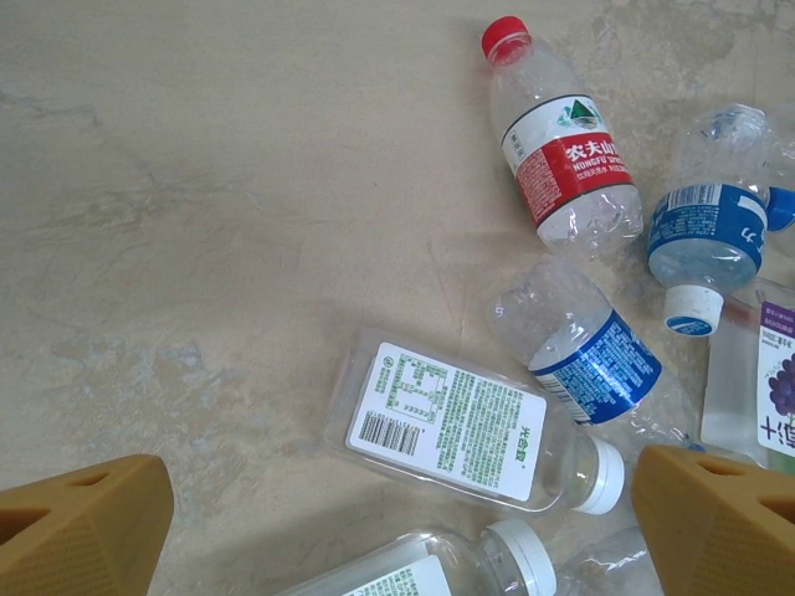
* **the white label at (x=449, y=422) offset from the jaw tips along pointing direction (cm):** 11.7
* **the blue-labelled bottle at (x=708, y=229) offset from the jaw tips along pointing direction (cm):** 21.2
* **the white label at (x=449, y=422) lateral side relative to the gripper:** right
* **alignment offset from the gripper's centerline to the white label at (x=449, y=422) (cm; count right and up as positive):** [2.6, -8.9]
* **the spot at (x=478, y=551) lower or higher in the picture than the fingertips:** lower
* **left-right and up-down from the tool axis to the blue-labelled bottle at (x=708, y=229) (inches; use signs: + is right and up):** [7.5, -0.8]
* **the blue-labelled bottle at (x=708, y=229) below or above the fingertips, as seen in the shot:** above
